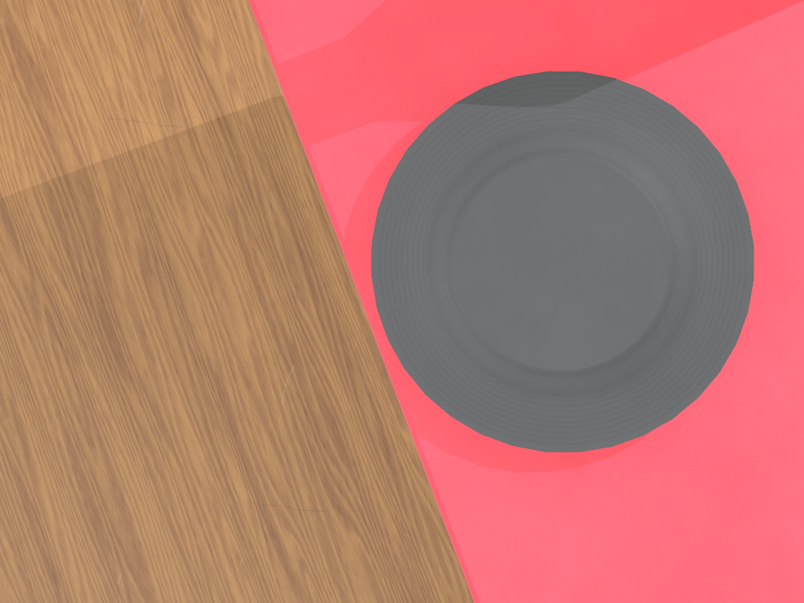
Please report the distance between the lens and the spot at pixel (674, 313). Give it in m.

Looks like 1.56 metres.

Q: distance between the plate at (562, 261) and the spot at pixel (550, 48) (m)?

approx 0.10 metres

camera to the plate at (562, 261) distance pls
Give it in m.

Estimated at 1.57 metres.

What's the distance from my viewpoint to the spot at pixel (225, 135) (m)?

Approximately 2.41 metres.

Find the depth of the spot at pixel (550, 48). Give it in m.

The spot at pixel (550, 48) sits about 1.58 metres away.

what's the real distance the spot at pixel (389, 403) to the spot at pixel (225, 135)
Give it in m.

Somewhere around 0.23 metres.

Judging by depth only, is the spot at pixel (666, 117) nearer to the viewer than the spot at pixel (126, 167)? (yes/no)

yes

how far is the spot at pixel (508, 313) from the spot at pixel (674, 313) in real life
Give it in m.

Just about 0.08 metres.

